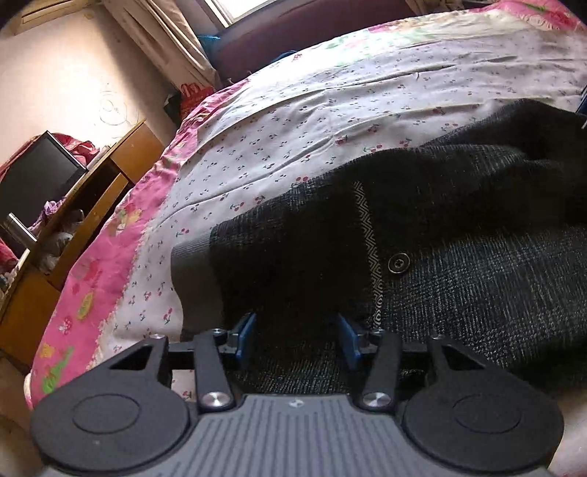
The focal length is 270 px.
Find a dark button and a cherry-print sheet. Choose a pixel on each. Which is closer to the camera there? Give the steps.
Dark button: pixel (399, 262), depth ≈ 14.8 cm
Cherry-print sheet: pixel (330, 110), depth ≈ 34.2 cm
Comparison: 14.8 < 34.2
Closer: dark button
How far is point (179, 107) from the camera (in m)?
2.060
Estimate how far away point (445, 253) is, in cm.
13.5
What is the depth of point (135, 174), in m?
1.181
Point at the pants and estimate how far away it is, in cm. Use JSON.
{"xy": [459, 264], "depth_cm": 12.6}
